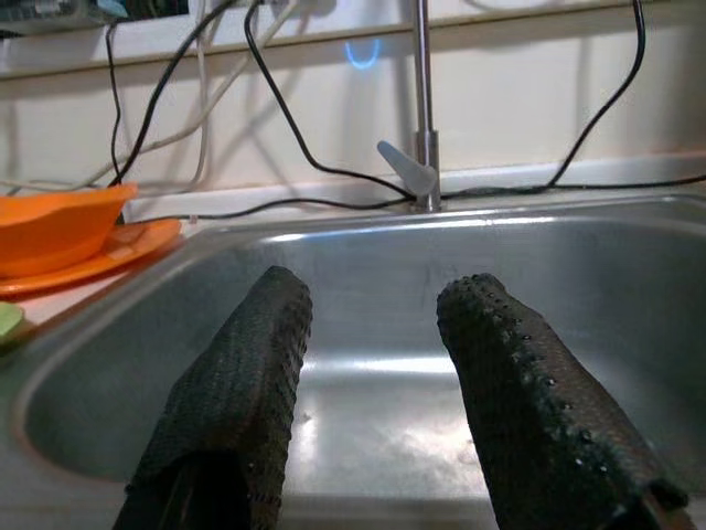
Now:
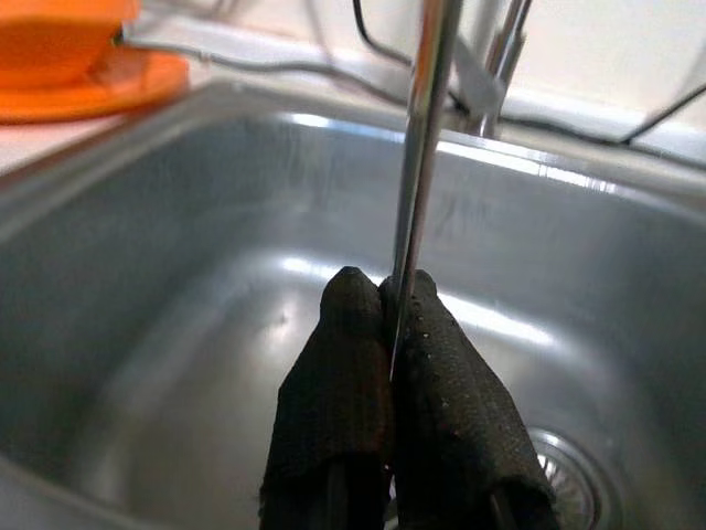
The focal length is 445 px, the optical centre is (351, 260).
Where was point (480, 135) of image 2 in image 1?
[431, 212]
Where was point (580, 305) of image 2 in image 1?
[571, 327]
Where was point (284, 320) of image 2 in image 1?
[306, 418]
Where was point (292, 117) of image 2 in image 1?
[273, 239]
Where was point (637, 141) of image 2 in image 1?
[560, 181]
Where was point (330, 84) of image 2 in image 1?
[300, 210]
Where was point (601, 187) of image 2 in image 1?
[542, 221]
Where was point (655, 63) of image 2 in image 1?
[546, 123]
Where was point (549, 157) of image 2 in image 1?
[491, 212]
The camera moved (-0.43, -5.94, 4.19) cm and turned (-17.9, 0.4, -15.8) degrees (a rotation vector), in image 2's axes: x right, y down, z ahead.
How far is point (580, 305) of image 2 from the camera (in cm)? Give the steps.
Same point in image 1: (571, 327)
Lens distortion: small
Corrected for the turn = (571, 327) rotated by (17.9, -0.4, 15.8) degrees = (556, 245)
Shift in y = 245 - 305 = -60 px
Pixels from centre = 245 - 260 = -15 px
Depth = (focal length * move down - pixels from centre * move ahead) / shift = (445 * (-5.94) - (-15) * 4.19) / (-60) = (-2643.3 - (-62.85)) / (-60) = -2580.45 / (-60) = 43.0 cm
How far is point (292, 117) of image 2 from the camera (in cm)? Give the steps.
Same point in image 1: (273, 239)
Lens distortion: small
Corrected for the turn = (273, 239) rotated by (17.9, -0.4, 15.8) degrees = (293, 71)
Shift in y = 71 - 117 = -46 px
Pixels from centre = 71 - 260 = -189 px
Depth = (focal length * move down - pixels from centre * move ahead) / shift = (445 * (-5.94) - (-189) * 4.19) / (-46) = (-2643.3 - (-791.91)) / (-46) = -1851.39 / (-46) = 40.2 cm
